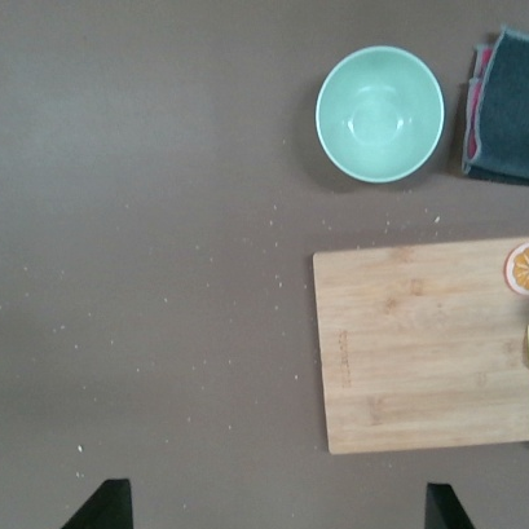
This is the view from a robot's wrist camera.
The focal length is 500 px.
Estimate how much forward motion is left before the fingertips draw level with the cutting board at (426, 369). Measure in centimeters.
approx. 39.7 cm

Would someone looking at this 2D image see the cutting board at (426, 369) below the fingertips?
no

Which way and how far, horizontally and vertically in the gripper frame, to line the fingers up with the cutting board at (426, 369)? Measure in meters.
0.139 m right, 0.051 m down

